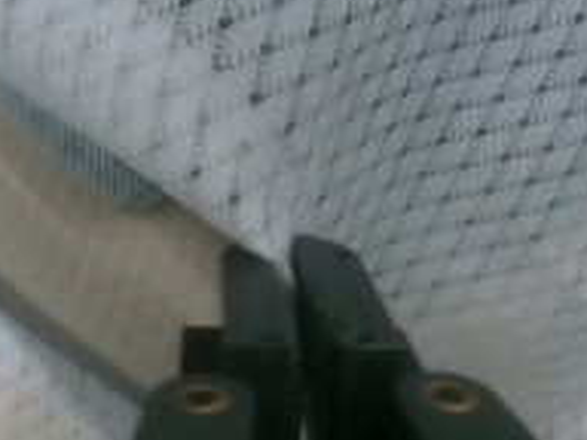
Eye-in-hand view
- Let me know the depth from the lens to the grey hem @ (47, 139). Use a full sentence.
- The grey hem @ (47, 139) has a depth from the camera of 15.3 cm.
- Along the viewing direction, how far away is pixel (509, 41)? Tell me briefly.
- Pixel (509, 41) is at a depth of 11.5 cm.
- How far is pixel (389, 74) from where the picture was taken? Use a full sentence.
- From the look of it, pixel (389, 74) is 11.4 cm from the camera.
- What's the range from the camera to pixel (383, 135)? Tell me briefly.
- Pixel (383, 135) sits 11.9 cm from the camera.
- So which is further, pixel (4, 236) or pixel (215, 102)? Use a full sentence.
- Looking at pixel (4, 236) and pixel (215, 102), the one further back is pixel (4, 236).
